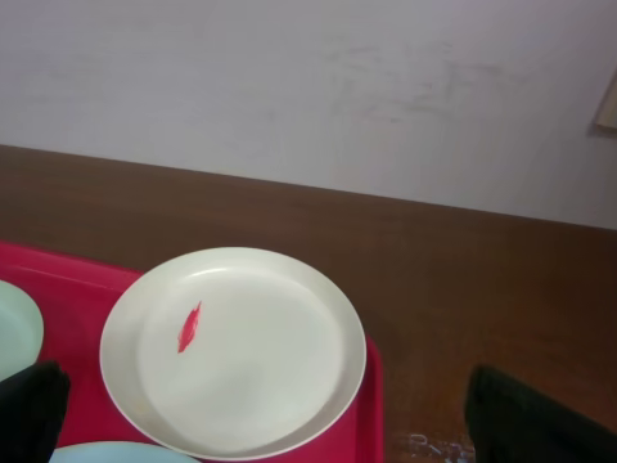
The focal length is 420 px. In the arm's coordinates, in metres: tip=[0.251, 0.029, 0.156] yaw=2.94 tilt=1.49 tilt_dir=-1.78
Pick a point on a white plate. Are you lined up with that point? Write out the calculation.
White plate: at (235, 354)
Where the gripper would land if it went straight down: below the picture
Error right in the picture ≈ -0.009 m
Error up in the picture ≈ 0.159 m
Picture right, in the arm's axes = (cos(yaw), sin(yaw)) = (cos(2.94), sin(2.94)) = (-0.980, 0.200)
Picture up, in the arm's axes = (-sin(yaw), cos(yaw)) = (-0.200, -0.980)
Move = error right * picture right + error up * picture up = -0.009 * (-0.980, 0.200) + 0.159 * (-0.200, -0.980) = (-0.023, -0.158) m
Target = tip + move = (0.251, 0.029) + (-0.023, -0.158) = (0.228, -0.129) m
Distance to move = sqrt((-0.023)^2 + (-0.158)^2) = 0.160 m
Lined up (within 0.02 m)? 0.160 >= 0.02, so no
